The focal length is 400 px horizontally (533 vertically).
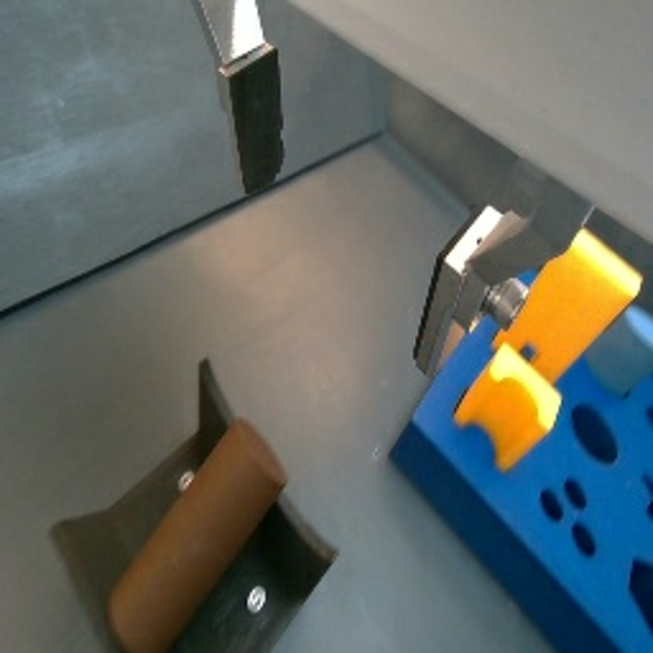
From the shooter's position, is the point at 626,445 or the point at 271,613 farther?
the point at 626,445

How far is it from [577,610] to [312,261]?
311 mm

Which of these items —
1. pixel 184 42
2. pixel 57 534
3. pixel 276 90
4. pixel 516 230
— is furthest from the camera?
pixel 184 42

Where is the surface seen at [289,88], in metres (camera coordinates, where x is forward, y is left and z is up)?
(0.475, 0.036, 0.215)

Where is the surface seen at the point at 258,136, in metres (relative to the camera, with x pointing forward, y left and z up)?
(0.150, 0.023, 0.054)

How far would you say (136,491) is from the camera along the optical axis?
270 millimetres

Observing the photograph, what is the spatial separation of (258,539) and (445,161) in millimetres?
446

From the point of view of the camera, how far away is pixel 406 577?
0.293 metres

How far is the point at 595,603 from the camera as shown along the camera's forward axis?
0.264m

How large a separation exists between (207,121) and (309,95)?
0.146m

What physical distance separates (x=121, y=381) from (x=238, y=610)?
0.158m

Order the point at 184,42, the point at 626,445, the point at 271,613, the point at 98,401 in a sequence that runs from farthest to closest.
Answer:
the point at 184,42, the point at 626,445, the point at 98,401, the point at 271,613

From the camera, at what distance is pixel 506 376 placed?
274mm

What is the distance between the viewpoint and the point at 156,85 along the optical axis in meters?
0.376

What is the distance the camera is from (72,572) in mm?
214

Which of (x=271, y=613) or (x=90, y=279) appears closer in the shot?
(x=271, y=613)

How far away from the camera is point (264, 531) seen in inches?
10.68

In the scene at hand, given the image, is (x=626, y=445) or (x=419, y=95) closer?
(x=626, y=445)

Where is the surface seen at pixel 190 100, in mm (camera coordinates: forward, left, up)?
(397, 130, 170)

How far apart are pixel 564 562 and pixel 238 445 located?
0.234m

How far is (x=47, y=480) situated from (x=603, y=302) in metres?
0.397

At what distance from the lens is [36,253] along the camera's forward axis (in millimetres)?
320

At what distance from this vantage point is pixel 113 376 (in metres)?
0.311
